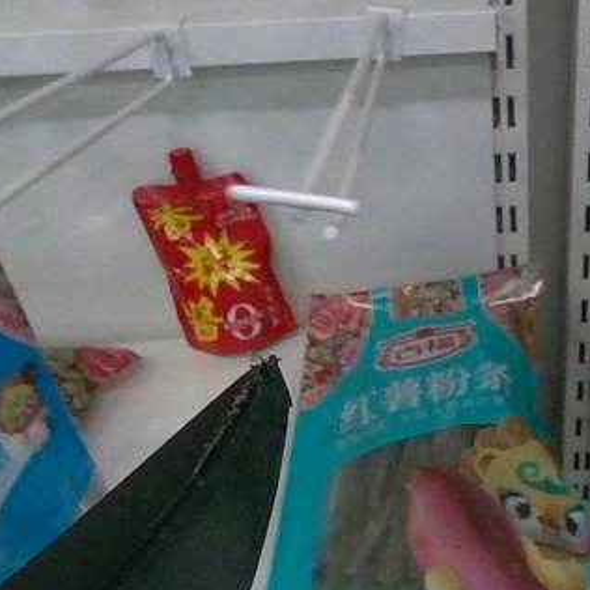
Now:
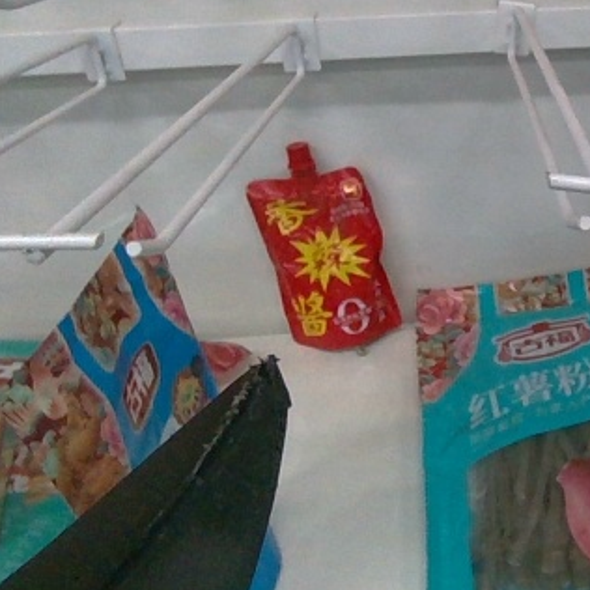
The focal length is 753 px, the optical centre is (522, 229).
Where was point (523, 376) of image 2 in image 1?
[397, 382]
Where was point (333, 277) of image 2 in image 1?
[222, 282]
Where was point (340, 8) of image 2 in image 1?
[210, 14]
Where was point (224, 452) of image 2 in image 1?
on the gripper
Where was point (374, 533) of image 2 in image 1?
hidden
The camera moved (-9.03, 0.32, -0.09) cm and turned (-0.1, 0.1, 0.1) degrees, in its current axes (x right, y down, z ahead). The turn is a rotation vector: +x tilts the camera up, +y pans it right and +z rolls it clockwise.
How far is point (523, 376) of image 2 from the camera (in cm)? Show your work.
Same point in image 1: (397, 382)
Lens distortion: small
Corrected for the turn = (397, 382) rotated by (0.1, -0.1, -0.1) degrees = (396, 381)
Parallax in x = 396 - 523 = -127 px
Pixels from centre = 396 - 522 = -126 px
Depth = (focal length × move right - pixels from centre × move ahead) / parallax = (753 × (-9.03) - (-126) × (-0.09)) / (-127) = (-6799.59 - 11.34) / (-127) = -6810.93 / (-127) = 53.6 cm
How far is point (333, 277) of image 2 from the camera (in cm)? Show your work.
Same point in image 1: (222, 282)
Lens distortion: small
Corrected for the turn = (222, 282) rotated by (0.1, -0.1, -0.1) degrees = (221, 281)
Parallax in x = 221 - 333 = -112 px
Pixels from centre = 221 - 522 = -301 px
Depth = (focal length × move right - pixels from centre × move ahead) / parallax = (753 × (-9.03) - (-301) × (-0.09)) / (-112) = (-6799.59 - 27.09) / (-112) = -6826.68 / (-112) = 61.0 cm
